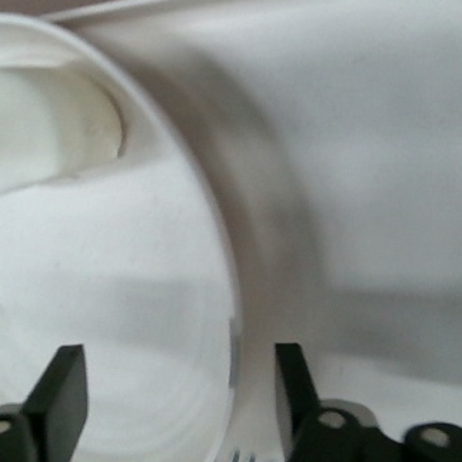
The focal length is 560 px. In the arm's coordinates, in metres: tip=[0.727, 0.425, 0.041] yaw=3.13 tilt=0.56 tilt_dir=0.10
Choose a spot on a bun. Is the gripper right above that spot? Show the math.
Bun: at (33, 123)
Going straight down, the gripper lands at: (237, 323)
Gap right in the picture ≈ -0.055 m
Gap up in the picture ≈ 0.071 m
Picture right, in the arm's axes = (cos(yaw), sin(yaw)) = (cos(3.13), sin(3.13)) = (-1.000, 0.012)
Picture up, in the arm's axes = (-sin(yaw), cos(yaw)) = (-0.012, -1.000)
Move = gap right · picture right + gap up · picture up = -0.055 · (-1.000, 0.012) + 0.071 · (-0.012, -1.000) = (0.054, -0.072) m
New position = tip + move = (0.727, 0.425) + (0.054, -0.072) = (0.781, 0.353) m
Length of the move = √(0.054² + (-0.072)²) = 0.090 m
Lined up (within 0.02 m)? 0.090 ≥ 0.02, so no
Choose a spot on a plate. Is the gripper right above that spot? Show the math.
Plate: at (83, 296)
Going straight down, the gripper lands at: (237, 323)
Gap right in the picture ≈ -0.077 m
Gap up in the picture ≈ -0.008 m, ignoring height (the point only appears above the landing spot because of the viewpoint)
Picture right, in the arm's axes = (cos(yaw), sin(yaw)) = (cos(3.13), sin(3.13)) = (-1.000, 0.012)
Picture up, in the arm's axes = (-sin(yaw), cos(yaw)) = (-0.012, -1.000)
Move = gap right · picture right + gap up · picture up = -0.077 · (-1.000, 0.012) + (-0.008) · (-0.012, -1.000) = (0.077, 0.007) m
New position = tip + move = (0.727, 0.425) + (0.077, 0.007) = (0.804, 0.432) m
Length of the move = √(0.077² + 0.007²) = 0.077 m
Lined up (within 0.02 m)? 0.077 ≥ 0.02, so no
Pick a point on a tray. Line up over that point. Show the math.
Tray: at (398, 152)
Going straight down, the gripper lands at: (237, 323)
Gap right in the picture ≈ 0.051 m
Gap up in the picture ≈ 0.064 m
Picture right, in the arm's axes = (cos(yaw), sin(yaw)) = (cos(3.13), sin(3.13)) = (-1.000, 0.012)
Picture up, in the arm's axes = (-sin(yaw), cos(yaw)) = (-0.012, -1.000)
Move = gap right · picture right + gap up · picture up = 0.051 · (-1.000, 0.012) + 0.064 · (-0.012, -1.000) = (-0.052, -0.063) m
New position = tip + move = (0.727, 0.425) + (-0.052, -0.063) = (0.675, 0.362) m
Length of the move = √((-0.052)² + (-0.063)²) = 0.082 m
Lined up to begin with (within 0.02 m)? 0.082 ≥ 0.02, so no
